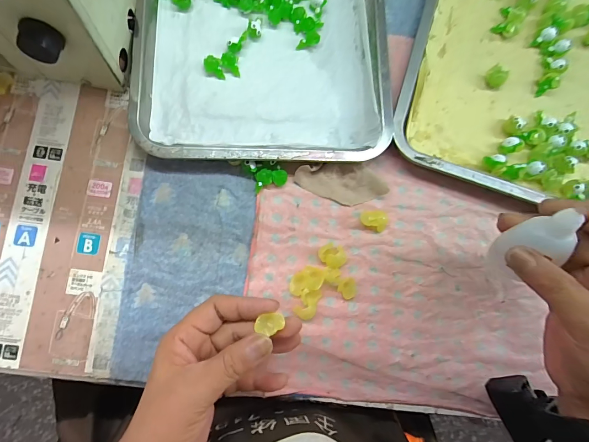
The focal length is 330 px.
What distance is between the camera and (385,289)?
0.35 metres

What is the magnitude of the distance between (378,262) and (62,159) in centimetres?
33.9

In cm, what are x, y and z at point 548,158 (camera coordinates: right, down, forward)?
(26.3, -6.6, 37.9)

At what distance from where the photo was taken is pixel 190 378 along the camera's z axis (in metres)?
0.22

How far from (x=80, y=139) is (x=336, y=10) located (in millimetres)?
312

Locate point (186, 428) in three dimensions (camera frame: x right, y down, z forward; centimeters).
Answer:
(-6.9, 13.2, 20.4)

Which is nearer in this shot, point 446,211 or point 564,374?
point 564,374

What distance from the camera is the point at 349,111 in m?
0.36

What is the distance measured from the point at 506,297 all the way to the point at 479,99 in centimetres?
21.6

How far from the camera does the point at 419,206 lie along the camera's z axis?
1.216 feet

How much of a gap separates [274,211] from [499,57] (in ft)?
1.04

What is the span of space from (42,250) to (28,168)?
0.273ft

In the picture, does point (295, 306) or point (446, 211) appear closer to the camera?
point (295, 306)

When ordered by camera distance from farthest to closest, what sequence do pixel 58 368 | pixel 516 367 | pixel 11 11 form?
pixel 516 367
pixel 58 368
pixel 11 11

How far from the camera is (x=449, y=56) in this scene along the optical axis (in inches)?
15.43

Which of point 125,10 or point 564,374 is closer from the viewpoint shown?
point 564,374

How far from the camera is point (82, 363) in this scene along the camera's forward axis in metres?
0.29

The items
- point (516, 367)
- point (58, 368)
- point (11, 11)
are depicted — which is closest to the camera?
point (11, 11)

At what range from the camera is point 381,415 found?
37.4cm

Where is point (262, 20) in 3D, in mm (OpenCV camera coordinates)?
(-37, -220, 361)

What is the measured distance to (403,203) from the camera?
1.195ft

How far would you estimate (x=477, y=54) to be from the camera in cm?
39.7
